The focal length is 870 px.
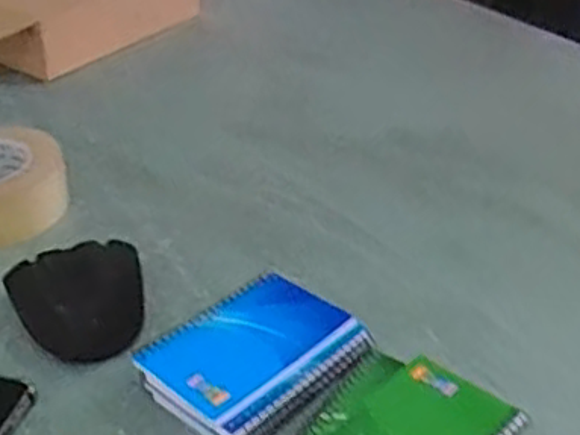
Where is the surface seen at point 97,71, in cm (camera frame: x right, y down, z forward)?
(-23.0, -17.4, 104.7)

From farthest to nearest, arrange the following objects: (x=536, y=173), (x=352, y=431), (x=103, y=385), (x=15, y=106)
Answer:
(x=15, y=106), (x=536, y=173), (x=103, y=385), (x=352, y=431)

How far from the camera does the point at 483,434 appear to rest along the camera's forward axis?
0.537 metres

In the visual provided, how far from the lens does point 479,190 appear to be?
81.4cm

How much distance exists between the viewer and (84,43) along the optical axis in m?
1.255

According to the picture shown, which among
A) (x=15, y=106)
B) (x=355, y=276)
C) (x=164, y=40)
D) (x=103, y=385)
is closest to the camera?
(x=103, y=385)

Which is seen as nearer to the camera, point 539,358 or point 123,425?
point 123,425

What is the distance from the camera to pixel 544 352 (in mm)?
652

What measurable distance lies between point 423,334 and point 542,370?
9.1cm

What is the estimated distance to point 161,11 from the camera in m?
1.262

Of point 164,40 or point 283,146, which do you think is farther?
point 164,40

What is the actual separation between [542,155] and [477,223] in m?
0.152

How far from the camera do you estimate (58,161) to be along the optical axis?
77.7 cm

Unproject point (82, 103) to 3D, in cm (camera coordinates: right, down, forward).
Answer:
(-23.1, -12.6, 97.3)

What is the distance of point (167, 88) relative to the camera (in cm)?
100.7

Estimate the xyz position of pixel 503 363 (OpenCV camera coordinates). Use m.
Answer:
(0.158, 0.107, 0.641)

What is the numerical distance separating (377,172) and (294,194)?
0.090 metres

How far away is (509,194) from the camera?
2.662 ft

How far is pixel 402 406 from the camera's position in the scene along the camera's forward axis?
55.0 centimetres

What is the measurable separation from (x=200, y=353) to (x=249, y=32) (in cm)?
67.3

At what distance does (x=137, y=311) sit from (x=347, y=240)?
0.207 m

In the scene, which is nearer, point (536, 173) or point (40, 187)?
point (40, 187)

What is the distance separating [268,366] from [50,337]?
17.0cm
